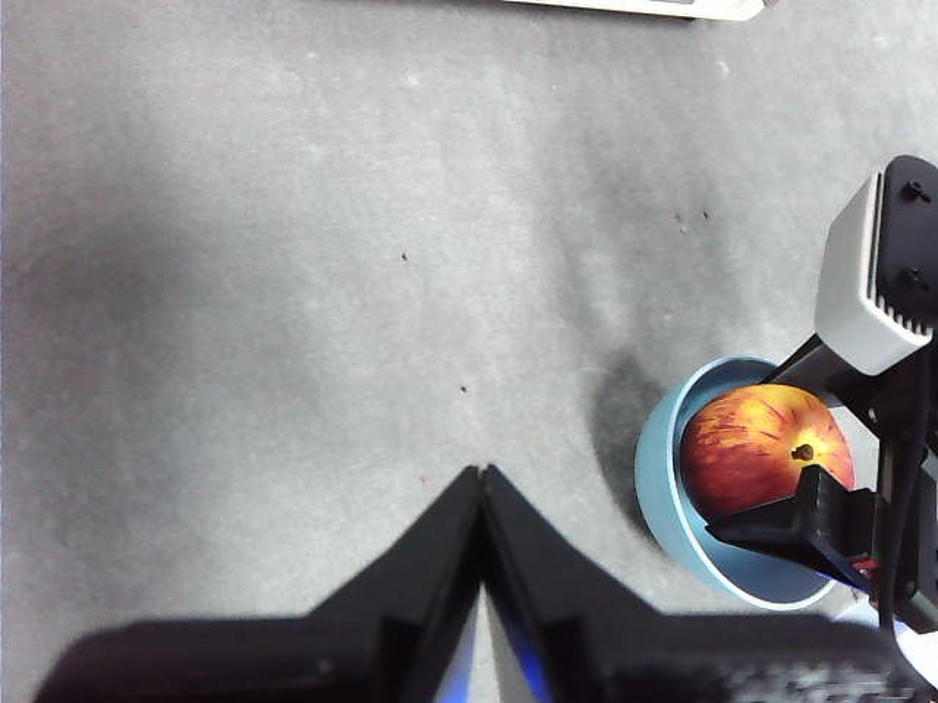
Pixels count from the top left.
| camera range to the bowl at pixel (767,582) | 32 centimetres |
| the bowl at pixel (767,582) left/right of gripper | right |
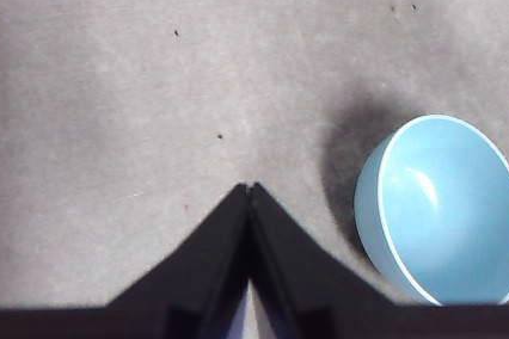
| camera range to the bowl at pixel (442,221) | 39 centimetres |
| the bowl at pixel (442,221) left/right of gripper | right |
